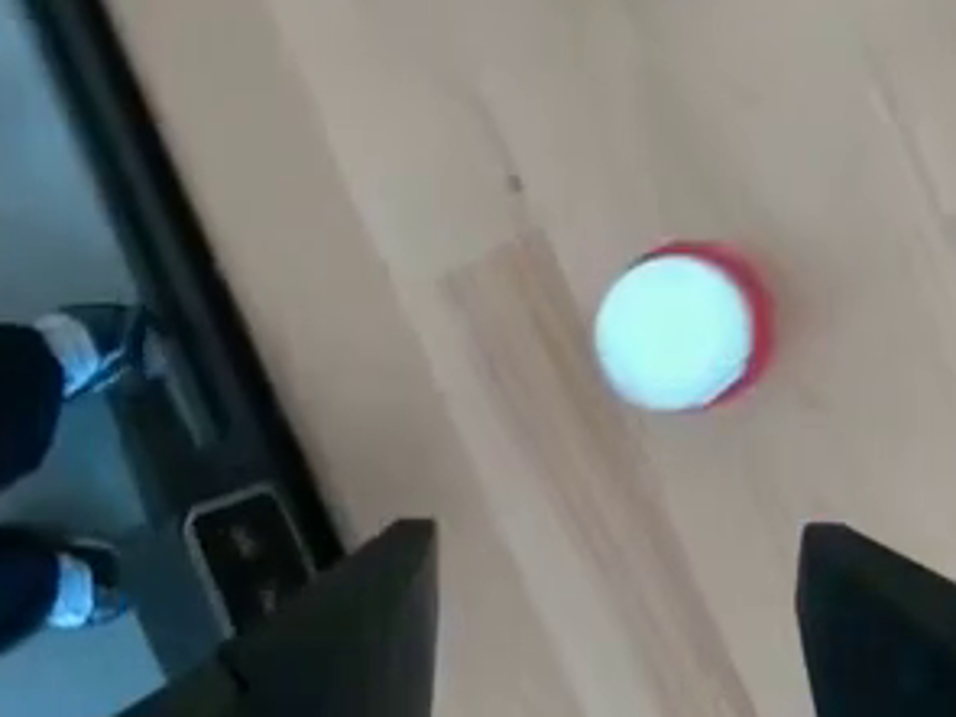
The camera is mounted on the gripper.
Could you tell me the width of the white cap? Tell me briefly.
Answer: In reality, the white cap is 2.7 centimeters wide.
